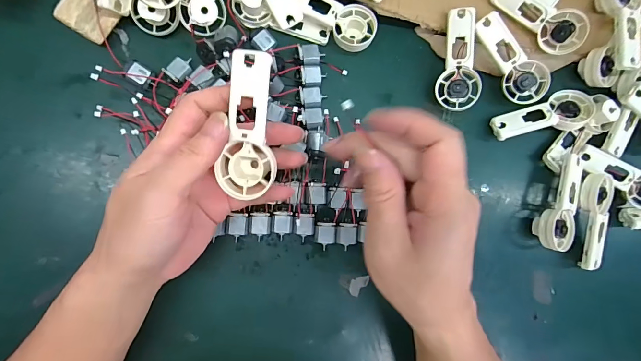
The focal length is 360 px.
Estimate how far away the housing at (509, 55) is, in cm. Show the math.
Edges: (475, 23), (542, 97)
True size ≈ 9.6 cm
Size in pixels = √((542 − 475)² + (97 − 23)²) = 100 px
Depth = focal length × true size ÷ size in pixels = 360 × 9.6 ÷ 100 = 34.6 cm
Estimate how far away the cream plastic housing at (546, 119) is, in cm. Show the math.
Edges: (489, 123), (594, 106)
True size ≈ 10.4 cm
Size in pixels = √((594 − 489)² + (123 − 106)²) = 106 px
Depth = focal length × true size ÷ size in pixels = 360 × 10.4 ÷ 106 = 35.3 cm
